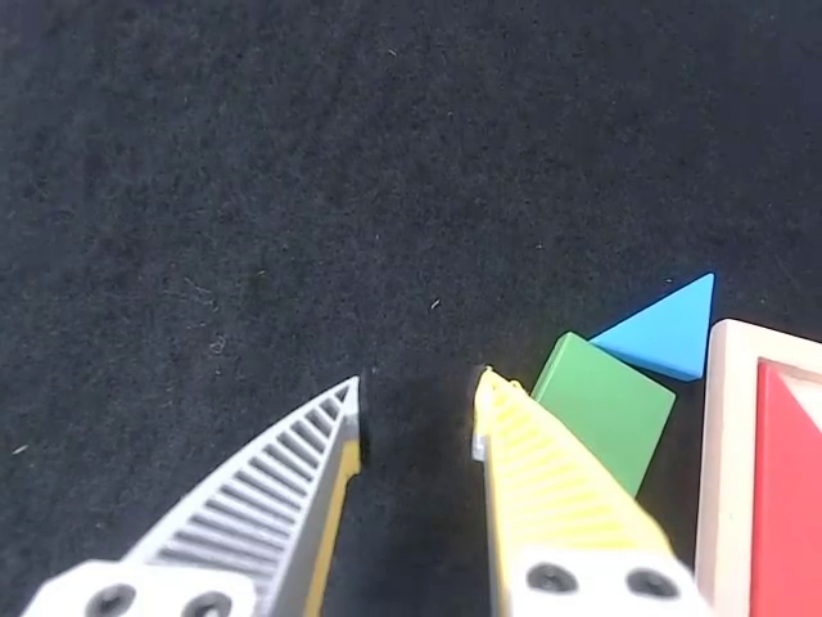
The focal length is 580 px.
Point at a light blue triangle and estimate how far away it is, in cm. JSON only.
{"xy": [662, 333], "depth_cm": 17.2}
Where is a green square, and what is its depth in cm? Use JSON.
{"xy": [605, 409], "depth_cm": 15.8}
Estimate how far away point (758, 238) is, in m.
0.194
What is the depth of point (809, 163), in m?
0.206
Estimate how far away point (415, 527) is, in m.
0.153
